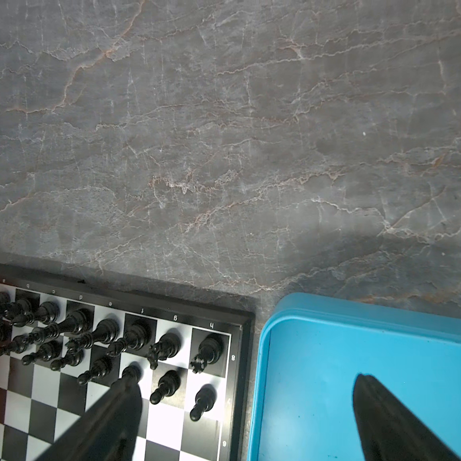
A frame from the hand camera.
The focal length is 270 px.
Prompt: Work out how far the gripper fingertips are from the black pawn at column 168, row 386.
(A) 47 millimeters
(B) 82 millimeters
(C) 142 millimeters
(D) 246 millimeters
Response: (C)

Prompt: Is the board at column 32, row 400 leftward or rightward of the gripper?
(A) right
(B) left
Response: (B)

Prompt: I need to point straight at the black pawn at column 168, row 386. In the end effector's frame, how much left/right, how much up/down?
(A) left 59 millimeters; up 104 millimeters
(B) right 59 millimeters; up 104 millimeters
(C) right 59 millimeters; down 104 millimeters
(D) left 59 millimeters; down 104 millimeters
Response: (D)

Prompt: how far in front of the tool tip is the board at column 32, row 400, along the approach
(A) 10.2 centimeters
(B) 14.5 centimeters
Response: (A)

